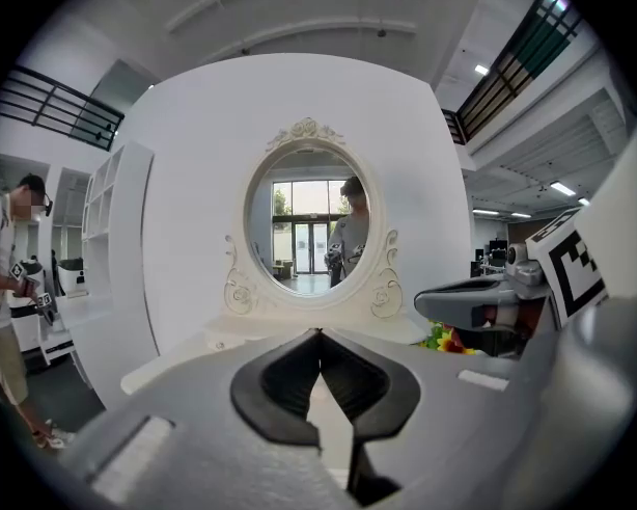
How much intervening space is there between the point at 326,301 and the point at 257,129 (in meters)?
0.738

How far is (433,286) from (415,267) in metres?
0.111

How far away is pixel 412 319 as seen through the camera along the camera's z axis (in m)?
0.508

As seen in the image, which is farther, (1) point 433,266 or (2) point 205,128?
(2) point 205,128

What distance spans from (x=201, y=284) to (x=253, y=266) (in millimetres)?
368

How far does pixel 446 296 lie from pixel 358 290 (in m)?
0.394

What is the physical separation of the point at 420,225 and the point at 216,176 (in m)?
0.879

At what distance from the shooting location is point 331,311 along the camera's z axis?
20.61 inches

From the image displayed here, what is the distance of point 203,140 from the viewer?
0.600 m

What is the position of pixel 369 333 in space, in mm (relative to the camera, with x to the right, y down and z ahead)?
(155, 239, 432)

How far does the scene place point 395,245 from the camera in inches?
19.39

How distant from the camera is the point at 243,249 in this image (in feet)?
1.728

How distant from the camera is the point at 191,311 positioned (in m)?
0.659

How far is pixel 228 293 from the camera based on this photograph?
54.0cm

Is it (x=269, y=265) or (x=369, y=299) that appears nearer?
(x=369, y=299)

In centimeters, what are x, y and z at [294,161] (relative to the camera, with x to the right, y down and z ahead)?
(-9.4, -36.2, 54.9)

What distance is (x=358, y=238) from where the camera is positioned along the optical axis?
0.532 m

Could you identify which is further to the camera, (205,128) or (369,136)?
(205,128)

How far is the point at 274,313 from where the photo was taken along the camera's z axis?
1.782 feet

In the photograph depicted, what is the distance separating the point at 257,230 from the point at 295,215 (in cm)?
15.5

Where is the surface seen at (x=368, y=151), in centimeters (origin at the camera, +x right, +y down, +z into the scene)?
(18.6, -38.3, 50.0)
